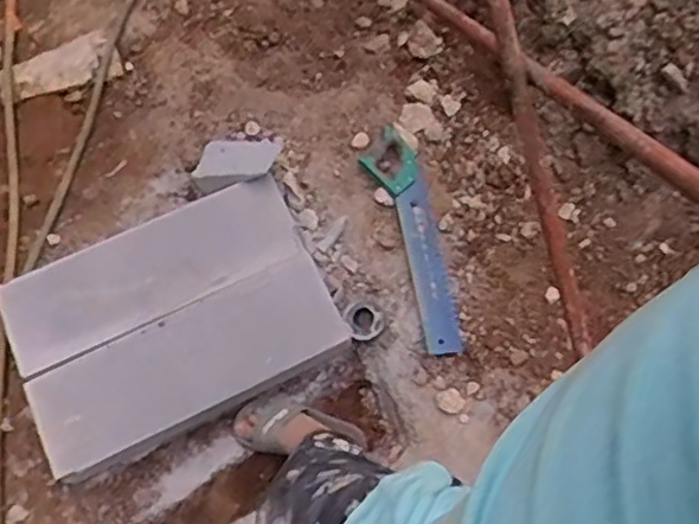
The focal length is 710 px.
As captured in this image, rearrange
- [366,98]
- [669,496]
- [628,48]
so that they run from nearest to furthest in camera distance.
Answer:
[669,496]
[628,48]
[366,98]

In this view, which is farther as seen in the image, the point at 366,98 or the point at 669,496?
the point at 366,98

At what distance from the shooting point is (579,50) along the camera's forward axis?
4.614ft

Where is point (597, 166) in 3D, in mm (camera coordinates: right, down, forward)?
(493, -190, 1419)

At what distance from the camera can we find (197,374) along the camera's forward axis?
1.396 m

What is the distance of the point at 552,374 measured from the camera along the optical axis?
4.475ft

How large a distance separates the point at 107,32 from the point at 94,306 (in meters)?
0.737

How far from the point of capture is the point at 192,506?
1373 millimetres

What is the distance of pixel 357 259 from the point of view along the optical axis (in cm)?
148.0

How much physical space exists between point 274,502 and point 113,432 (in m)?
0.637

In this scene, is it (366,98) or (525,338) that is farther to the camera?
(366,98)

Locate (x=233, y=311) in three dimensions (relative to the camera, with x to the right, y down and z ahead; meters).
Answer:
(-0.227, 0.097, 1.402)

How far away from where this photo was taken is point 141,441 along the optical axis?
138.0cm

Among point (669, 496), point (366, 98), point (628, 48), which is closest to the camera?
point (669, 496)

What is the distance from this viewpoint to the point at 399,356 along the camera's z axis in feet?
4.627

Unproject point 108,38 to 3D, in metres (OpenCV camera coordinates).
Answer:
(-0.572, -0.529, 1.693)

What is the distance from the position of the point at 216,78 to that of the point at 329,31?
0.979ft

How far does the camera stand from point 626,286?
4.510ft

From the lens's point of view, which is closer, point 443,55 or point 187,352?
point 187,352

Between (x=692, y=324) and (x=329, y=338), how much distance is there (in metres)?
1.270

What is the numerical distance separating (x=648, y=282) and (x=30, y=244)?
50.37 inches

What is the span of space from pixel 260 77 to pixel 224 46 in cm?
12.9

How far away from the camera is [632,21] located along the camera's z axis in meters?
1.354
